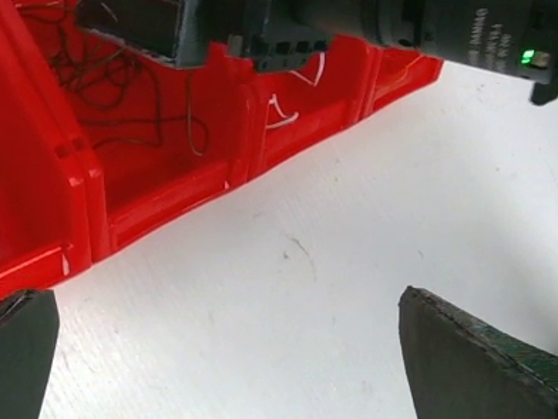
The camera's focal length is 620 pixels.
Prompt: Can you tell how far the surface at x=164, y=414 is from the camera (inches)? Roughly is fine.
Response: 15 inches

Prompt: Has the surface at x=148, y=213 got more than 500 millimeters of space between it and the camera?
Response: no

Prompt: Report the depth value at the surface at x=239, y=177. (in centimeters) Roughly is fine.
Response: 40 centimeters

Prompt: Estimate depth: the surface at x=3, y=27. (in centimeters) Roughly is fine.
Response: 30 centimeters

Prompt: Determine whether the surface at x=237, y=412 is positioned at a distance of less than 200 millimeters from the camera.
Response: no

